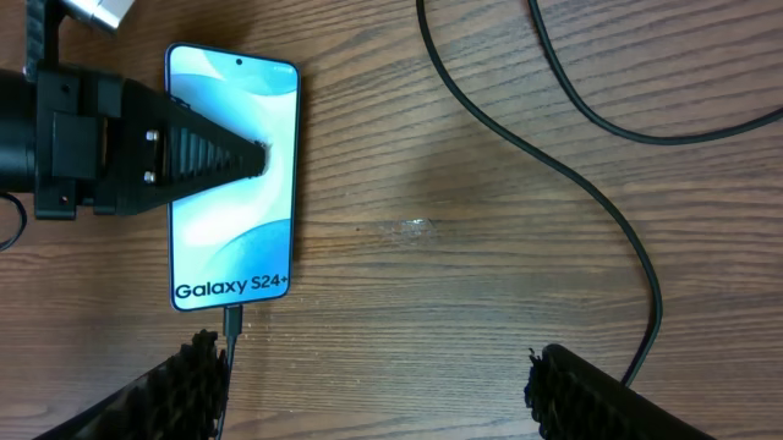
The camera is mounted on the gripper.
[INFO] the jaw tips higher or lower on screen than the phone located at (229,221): lower
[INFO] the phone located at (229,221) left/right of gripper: left
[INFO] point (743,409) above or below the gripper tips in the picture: below
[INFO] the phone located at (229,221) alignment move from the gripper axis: left by 3.8 in, down by 1.1 in
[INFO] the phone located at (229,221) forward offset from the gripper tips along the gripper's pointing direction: 5.6 in
